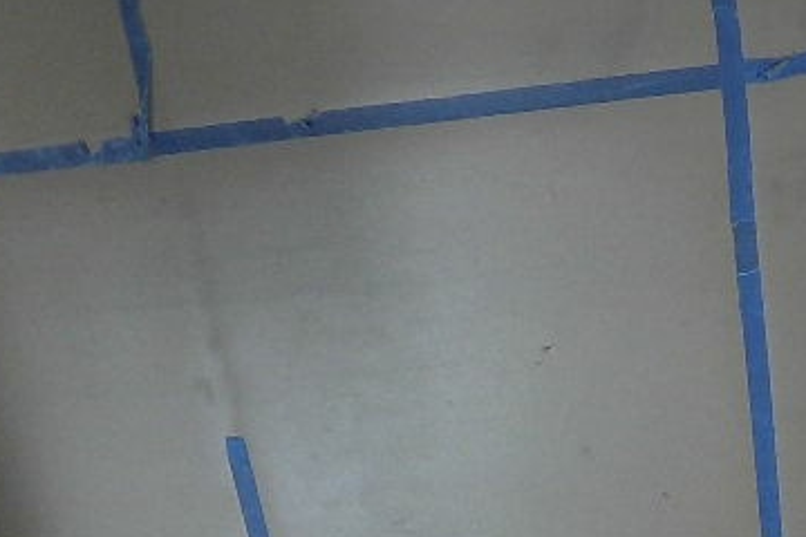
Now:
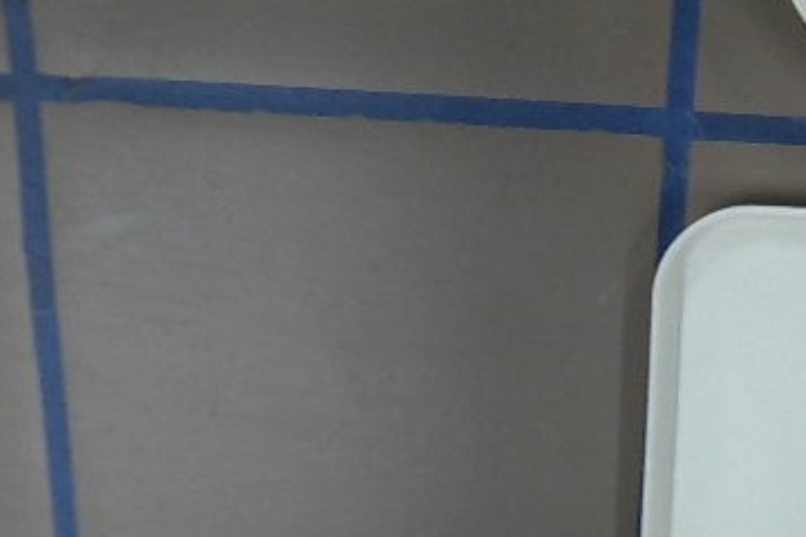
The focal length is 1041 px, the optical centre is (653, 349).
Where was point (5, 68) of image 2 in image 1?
[715, 60]
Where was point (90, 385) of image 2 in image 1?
[789, 332]
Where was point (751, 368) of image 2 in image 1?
out of view
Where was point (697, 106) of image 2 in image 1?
out of view
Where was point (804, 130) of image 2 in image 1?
out of view
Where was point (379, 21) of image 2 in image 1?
out of view
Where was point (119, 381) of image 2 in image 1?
out of view
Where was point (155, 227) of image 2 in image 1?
out of view
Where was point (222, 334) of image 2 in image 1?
out of view
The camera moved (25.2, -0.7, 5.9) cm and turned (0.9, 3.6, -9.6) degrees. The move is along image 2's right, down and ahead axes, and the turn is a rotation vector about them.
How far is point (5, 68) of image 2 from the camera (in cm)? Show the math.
Match in image 1: (715, 60)
Lens distortion: small
With the camera's turn undone = (715, 60) rotated by (-0.9, -3.6, 9.6) degrees = (695, 87)
Disparity in x = 695 - 5 = 690 px
Pixels from centre = 695 - 653 = 42 px
Depth = (focal length * move right - pixels from centre * move ahead) / disparity = (1041 * 25.2 - 42 * 5.9) / 690 = (26233.2 - 247.8) / 690 = 25985.4 / 690 = 37.7 cm
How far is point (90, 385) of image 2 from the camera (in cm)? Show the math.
Match in image 1: (789, 332)
Lens distortion: small
With the camera's turn undone = (789, 332) rotated by (-0.9, -3.6, 9.6) degrees = (723, 366)
Disparity in x = 723 - 90 = 633 px
Pixels from centre = 723 - 653 = 70 px
Depth = (focal length * move right - pixels from centre * move ahead) / disparity = (1041 * 25.2 - 70 * 5.9) / 633 = (26233.2 - 413) / 633 = 25820.2 / 633 = 40.8 cm
